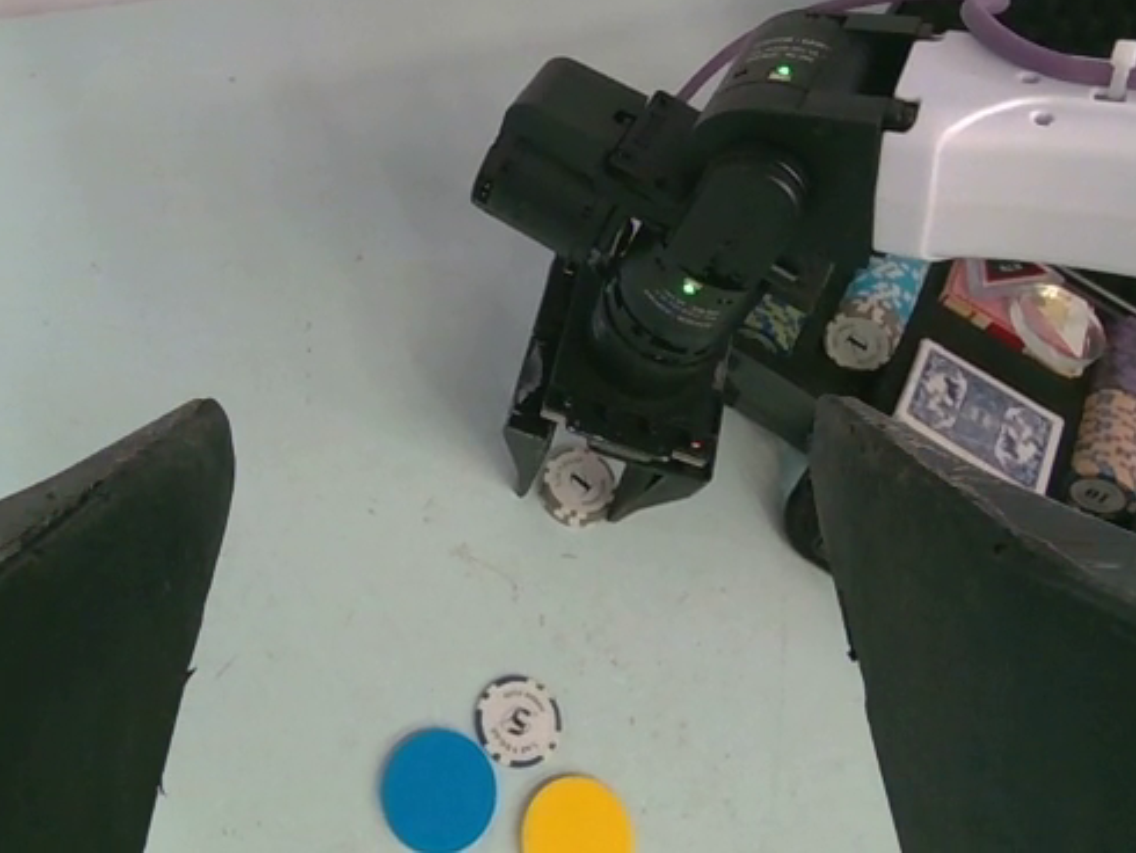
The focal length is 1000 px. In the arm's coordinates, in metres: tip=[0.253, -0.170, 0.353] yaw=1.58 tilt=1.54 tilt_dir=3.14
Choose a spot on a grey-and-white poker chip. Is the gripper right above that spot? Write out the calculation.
Grey-and-white poker chip: pixel (520, 719)
Where the gripper would land: (332, 834)
Error right in the image ~ 0.079 m
Error up in the image ~ 0.050 m
Image right, in the arm's axes = (cos(yaw), sin(yaw)) = (cos(1.58), sin(1.58)) = (-0.009, 1.000)
Image up, in the arm's axes = (-sin(yaw), cos(yaw)) = (-1.000, -0.009)
Move = error right * image right + error up * image up = 0.079 * (-0.009, 1.000) + 0.050 * (-1.000, -0.009) = (-0.051, 0.079) m
Target = tip + move = (0.253, -0.170) + (-0.051, 0.079) = (0.202, -0.091) m
Length of the move = sqrt((-0.051)**2 + 0.079**2) = 0.094 m
Lined up (within 0.02 m)? 0.094 >= 0.02, so no
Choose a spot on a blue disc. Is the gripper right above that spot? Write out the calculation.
Blue disc: pixel (439, 782)
Where the gripper would land: (332, 834)
Error right in the image ~ 0.043 m
Error up in the image ~ 0.022 m
Image right, in the arm's axes = (cos(yaw), sin(yaw)) = (cos(1.58), sin(1.58)) = (-0.009, 1.000)
Image up, in the arm's axes = (-sin(yaw), cos(yaw)) = (-1.000, -0.009)
Move = error right * image right + error up * image up = 0.043 * (-0.009, 1.000) + 0.022 * (-1.000, -0.009) = (-0.022, 0.043) m
Target = tip + move = (0.253, -0.170) + (-0.022, 0.043) = (0.231, -0.127) m
Length of the move = sqrt((-0.022)**2 + 0.043**2) = 0.048 m
Lined up (within 0.02 m)? 0.048 >= 0.02, so no
